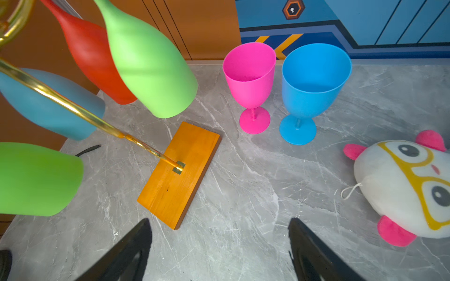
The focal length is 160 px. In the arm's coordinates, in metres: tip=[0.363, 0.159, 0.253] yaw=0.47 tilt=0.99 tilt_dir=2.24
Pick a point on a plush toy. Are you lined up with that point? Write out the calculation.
Plush toy: at (401, 190)
Spot straight below the gripper: (254, 226)
Gap right in the image ~ 0.198 m
Gap up in the image ~ 0.037 m
Image right, in the arm's axes = (cos(yaw), sin(yaw)) = (cos(0.47), sin(0.47)) = (0.892, 0.453)
Image up, in the arm's axes = (-sin(yaw), cos(yaw)) = (-0.453, 0.892)
Move = gap right * image right + gap up * image up = 0.198 * (0.892, 0.453) + 0.037 * (-0.453, 0.892) = (0.160, 0.123) m
Target = tip + move = (0.363, 0.159) + (0.160, 0.123) = (0.523, 0.282) m
Distance to move = sqrt(0.160**2 + 0.123**2) = 0.202 m
Lined up (within 0.02 m)? 0.202 >= 0.02, so no
